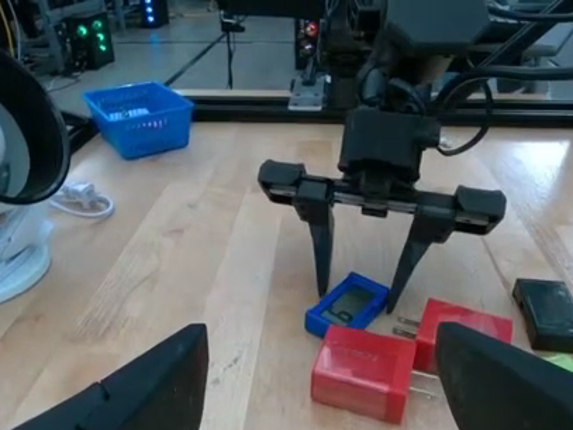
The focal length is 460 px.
Q: Can you see if the dark grey block is left of the fingertips? True or false?
A: False.
Q: How far should I advance the hand so its fingertips are level with the dark grey block? Report lengths in inches.
A: ~7.1 in.
